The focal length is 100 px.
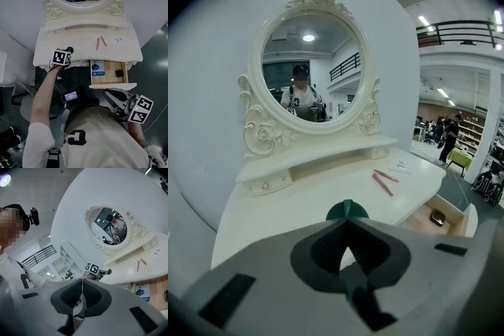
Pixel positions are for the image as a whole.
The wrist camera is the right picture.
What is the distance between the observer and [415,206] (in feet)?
0.758

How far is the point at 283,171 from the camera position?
0.322 m

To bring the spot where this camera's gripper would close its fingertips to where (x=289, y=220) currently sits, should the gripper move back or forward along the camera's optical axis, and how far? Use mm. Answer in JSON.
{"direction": "forward", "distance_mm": 131}

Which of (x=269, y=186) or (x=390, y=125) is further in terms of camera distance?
(x=390, y=125)

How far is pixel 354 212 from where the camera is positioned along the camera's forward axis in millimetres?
117

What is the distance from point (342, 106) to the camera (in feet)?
15.980

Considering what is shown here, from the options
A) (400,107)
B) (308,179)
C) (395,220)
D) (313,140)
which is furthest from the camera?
(400,107)

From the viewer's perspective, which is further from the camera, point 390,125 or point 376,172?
point 390,125

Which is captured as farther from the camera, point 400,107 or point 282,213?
point 400,107

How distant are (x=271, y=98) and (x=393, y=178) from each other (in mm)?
545

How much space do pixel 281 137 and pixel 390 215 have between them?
46.3 centimetres

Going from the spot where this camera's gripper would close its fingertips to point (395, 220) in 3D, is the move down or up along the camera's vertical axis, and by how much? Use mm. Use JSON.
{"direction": "down", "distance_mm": 81}

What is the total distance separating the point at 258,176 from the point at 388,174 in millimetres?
470

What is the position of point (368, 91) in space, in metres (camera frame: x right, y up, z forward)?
(0.157, 0.389, 0.413)

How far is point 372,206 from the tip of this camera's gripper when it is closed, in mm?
180

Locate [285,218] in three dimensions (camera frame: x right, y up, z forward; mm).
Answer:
(-143, -138, 245)

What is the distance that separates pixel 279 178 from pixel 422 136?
5.677 meters

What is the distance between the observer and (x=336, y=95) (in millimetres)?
4545

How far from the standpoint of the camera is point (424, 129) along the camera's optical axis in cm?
353.2

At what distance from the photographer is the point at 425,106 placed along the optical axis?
329.5 cm

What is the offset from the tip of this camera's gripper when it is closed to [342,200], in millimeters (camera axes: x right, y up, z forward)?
(0, -43, 180)

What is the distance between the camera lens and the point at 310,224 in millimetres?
229

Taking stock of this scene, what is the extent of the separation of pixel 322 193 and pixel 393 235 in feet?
0.908

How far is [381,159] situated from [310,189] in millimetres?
380

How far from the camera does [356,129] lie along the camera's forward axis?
1.633 feet

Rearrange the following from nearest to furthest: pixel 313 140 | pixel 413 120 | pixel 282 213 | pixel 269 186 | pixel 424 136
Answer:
1. pixel 282 213
2. pixel 269 186
3. pixel 313 140
4. pixel 413 120
5. pixel 424 136

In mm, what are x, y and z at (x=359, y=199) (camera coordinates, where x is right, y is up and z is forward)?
(69, -96, 283)
